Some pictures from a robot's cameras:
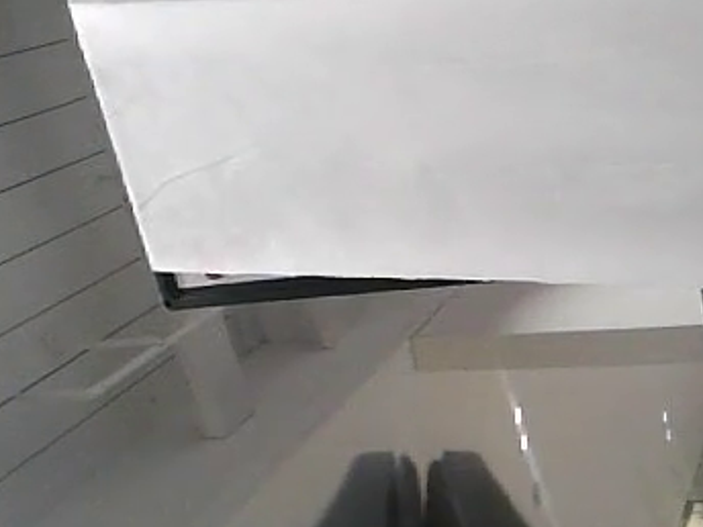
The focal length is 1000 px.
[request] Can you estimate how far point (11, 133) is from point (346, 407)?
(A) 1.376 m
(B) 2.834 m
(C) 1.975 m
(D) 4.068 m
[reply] A
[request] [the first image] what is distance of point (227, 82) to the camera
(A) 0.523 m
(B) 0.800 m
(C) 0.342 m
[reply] B
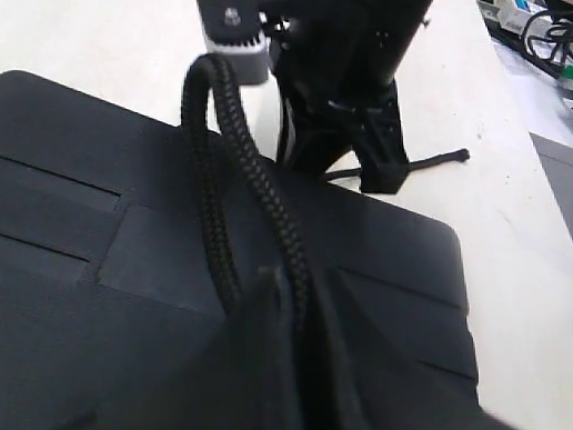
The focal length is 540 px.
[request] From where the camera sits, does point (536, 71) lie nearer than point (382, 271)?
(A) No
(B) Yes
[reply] A
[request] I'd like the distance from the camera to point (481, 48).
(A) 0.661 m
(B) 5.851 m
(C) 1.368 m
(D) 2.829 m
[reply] A
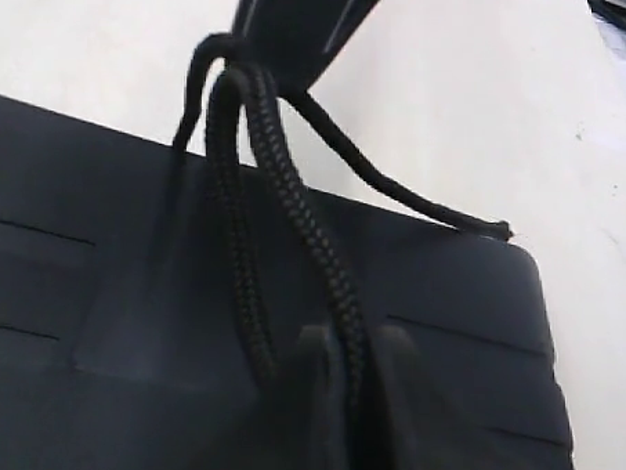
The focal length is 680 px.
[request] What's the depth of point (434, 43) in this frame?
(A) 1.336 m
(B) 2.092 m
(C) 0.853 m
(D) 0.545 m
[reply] D
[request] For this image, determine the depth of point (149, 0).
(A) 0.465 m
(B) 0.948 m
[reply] A
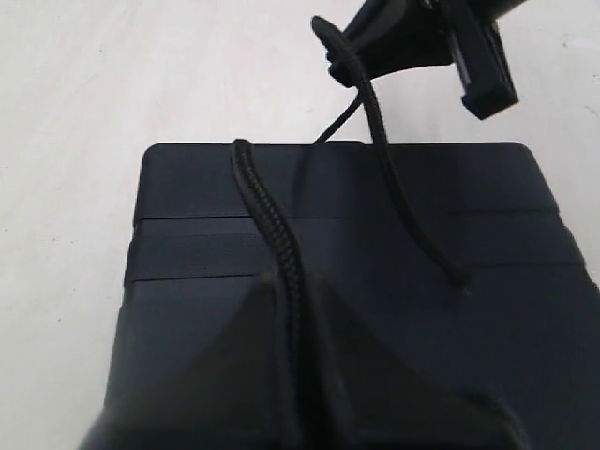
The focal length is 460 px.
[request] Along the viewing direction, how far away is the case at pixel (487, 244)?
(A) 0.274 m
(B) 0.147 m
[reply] A
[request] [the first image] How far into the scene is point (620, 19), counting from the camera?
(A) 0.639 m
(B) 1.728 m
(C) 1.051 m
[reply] A
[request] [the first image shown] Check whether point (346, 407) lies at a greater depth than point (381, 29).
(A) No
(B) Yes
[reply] B
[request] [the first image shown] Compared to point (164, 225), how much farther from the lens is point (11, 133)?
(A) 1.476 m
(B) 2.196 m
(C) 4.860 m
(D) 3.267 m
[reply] B
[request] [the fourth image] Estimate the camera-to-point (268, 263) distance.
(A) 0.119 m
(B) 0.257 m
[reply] B
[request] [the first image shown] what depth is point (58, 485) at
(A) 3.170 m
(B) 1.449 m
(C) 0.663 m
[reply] A
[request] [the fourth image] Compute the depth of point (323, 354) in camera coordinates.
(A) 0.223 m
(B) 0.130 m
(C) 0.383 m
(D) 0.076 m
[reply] D
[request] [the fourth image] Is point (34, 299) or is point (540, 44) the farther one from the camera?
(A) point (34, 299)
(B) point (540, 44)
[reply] B
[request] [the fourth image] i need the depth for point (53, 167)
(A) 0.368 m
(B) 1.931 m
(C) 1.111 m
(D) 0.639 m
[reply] A
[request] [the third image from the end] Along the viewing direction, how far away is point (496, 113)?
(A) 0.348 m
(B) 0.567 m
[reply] B
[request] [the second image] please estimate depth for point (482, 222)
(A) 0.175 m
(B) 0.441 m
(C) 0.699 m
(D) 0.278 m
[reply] B
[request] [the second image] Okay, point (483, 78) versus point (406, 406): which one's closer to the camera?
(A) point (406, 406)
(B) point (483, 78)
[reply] A
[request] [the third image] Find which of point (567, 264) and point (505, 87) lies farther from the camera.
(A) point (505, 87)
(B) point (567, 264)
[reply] A
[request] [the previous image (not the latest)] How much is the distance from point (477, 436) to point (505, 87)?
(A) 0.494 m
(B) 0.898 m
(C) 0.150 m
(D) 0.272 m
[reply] A
